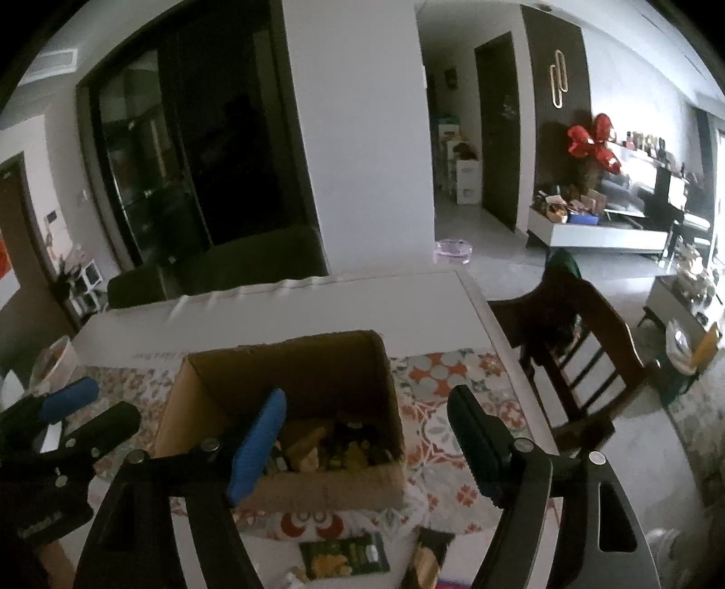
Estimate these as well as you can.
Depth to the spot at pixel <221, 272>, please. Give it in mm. 703 mm.
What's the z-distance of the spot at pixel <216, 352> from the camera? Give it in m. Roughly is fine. 0.28 m.
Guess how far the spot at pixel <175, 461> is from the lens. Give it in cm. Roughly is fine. 6 cm.
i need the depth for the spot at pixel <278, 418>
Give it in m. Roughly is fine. 0.10 m.
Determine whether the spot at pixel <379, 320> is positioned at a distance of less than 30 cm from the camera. No.
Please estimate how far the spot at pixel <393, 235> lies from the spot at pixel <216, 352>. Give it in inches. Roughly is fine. 49 in.
